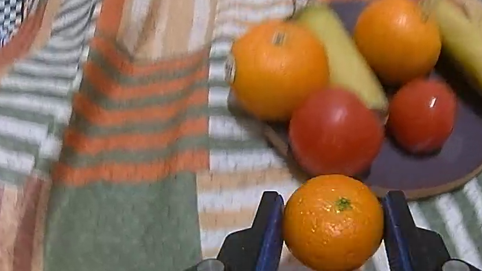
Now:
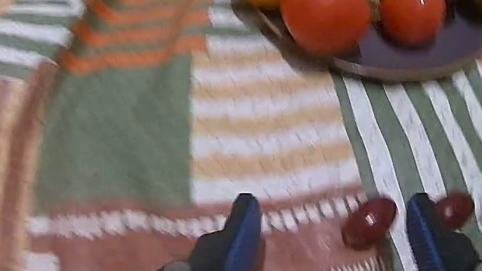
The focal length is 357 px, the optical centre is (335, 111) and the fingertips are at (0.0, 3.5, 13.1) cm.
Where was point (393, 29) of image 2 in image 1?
[404, 139]
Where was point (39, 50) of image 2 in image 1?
[28, 151]
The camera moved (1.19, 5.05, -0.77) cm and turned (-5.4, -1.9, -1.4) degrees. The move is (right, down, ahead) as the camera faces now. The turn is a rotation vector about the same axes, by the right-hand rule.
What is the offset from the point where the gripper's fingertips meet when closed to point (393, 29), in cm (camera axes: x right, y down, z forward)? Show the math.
In image 1: (404, 139)
Lens distortion: small
Corrected for the turn = (404, 139) rotated by (5.4, 1.9, 1.4) degrees = (416, 107)
Disparity in y = 107 - 29 = 78 px
Pixels from centre = 107 - 111 = -4 px
Depth = (focal length * move down - pixels from centre * move ahead) / disparity = (357 * 5.05 - (-4) * (-0.77)) / 78 = (1802.85 - 3.08) / 78 = 1799.77 / 78 = 23.1 cm
Right of the camera ~ 3.9 cm
Down from the camera ~ -5.5 cm
Offset = (right, down, depth) - fingertips = (3.9, -5.5, 23.1) - (0.0, 3.5, 13.1) = (3.9, -9.0, 10.0) cm
Would closing now pinch that exact spot? no
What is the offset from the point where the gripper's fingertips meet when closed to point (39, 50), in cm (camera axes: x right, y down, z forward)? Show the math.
In image 1: (28, 151)
Lens distortion: too large to triangulate
Depth ~ 18.8 cm
Right of the camera ~ -21.5 cm
Down from the camera ~ -4.4 cm
Offset = (right, down, depth) - fingertips = (-21.5, -4.4, 18.8) - (0.0, 3.5, 13.1) = (-21.5, -7.9, 5.7) cm
Would closing now pinch that exact spot? no
